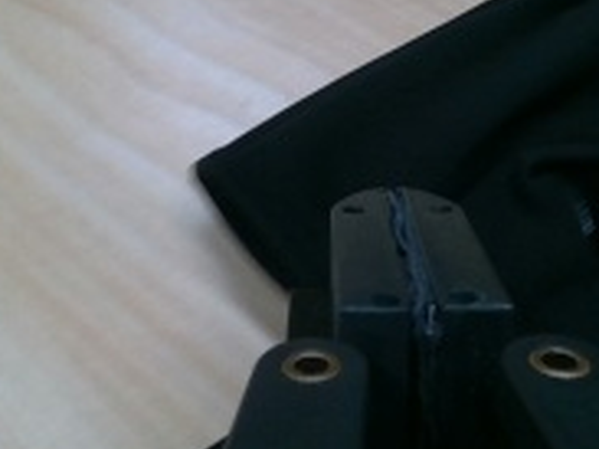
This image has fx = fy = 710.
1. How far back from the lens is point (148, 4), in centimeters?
18.5 centimeters
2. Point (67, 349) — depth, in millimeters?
142 millimeters
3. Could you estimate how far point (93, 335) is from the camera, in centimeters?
14.4 centimeters
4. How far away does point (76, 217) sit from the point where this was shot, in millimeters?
156 millimeters
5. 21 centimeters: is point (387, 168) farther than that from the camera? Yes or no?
no
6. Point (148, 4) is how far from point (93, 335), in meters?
0.089 meters
